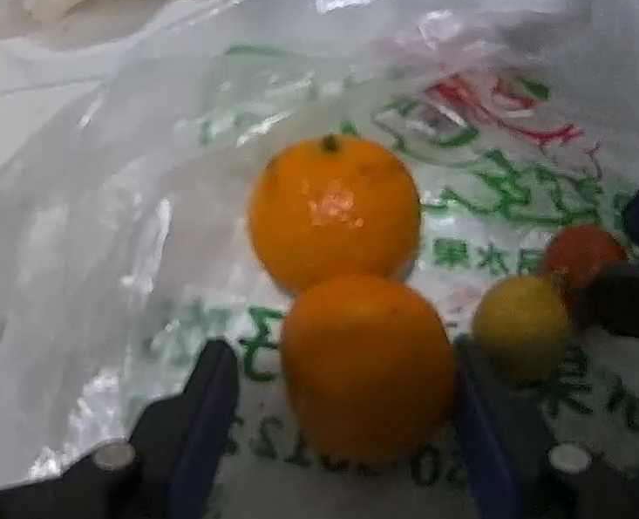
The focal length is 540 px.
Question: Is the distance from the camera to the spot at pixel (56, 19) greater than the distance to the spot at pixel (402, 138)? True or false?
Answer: true

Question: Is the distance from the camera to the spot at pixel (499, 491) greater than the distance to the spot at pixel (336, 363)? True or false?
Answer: false

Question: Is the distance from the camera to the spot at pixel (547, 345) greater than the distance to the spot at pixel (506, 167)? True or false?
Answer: false

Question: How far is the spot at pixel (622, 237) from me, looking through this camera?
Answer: 15.1 cm

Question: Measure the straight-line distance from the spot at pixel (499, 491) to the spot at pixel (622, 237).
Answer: 11.0 cm

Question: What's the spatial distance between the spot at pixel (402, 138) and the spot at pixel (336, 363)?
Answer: 8.1 cm

